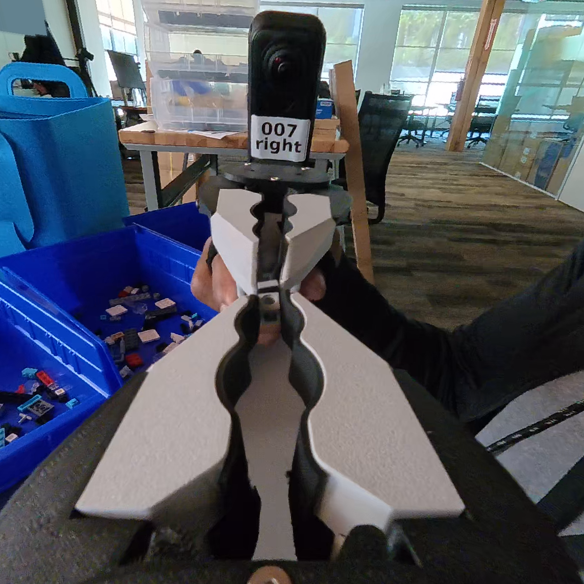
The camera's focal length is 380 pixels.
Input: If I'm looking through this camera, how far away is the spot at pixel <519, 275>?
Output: 2.92 m.
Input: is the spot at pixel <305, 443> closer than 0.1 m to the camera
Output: Yes.
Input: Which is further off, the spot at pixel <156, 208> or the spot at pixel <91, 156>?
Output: The spot at pixel <156, 208>.
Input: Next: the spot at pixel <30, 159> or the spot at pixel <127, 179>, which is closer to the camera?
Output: The spot at pixel <30, 159>.
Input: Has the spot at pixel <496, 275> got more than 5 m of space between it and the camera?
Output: No.
